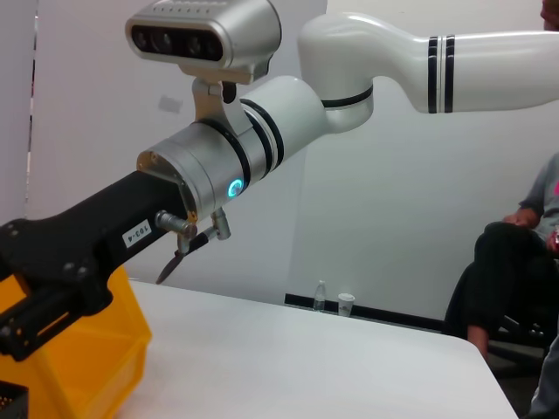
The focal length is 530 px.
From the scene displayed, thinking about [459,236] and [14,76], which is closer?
[14,76]

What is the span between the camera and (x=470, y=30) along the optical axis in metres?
2.424

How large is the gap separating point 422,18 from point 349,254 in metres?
1.212

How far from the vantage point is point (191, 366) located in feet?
1.818

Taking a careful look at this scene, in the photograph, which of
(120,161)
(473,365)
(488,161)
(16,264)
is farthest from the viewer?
(488,161)

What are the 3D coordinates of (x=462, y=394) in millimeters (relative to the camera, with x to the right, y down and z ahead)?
(202, 196, 573)

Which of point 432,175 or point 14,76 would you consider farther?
point 432,175

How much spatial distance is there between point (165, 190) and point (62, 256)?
0.240 ft

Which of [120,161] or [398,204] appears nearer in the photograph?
[120,161]

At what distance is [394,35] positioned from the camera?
373mm

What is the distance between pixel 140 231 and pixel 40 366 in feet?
0.359

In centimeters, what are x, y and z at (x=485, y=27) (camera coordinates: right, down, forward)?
(95.2, -82.9, 241.6)

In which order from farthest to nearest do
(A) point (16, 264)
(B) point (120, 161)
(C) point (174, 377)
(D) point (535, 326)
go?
(D) point (535, 326)
(B) point (120, 161)
(C) point (174, 377)
(A) point (16, 264)

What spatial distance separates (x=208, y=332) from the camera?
0.639 m

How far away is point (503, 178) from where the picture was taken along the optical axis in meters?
2.681

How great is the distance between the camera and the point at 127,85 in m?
0.767

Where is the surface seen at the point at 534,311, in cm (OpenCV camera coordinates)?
(103.8, 39.7, 213.4)

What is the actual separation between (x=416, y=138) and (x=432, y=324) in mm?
1009

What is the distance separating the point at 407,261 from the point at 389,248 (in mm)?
120

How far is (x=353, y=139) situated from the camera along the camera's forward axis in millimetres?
2716

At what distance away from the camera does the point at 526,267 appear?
2122mm

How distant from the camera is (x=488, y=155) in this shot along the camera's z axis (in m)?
2.663

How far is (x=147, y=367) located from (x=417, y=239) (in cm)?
242.3
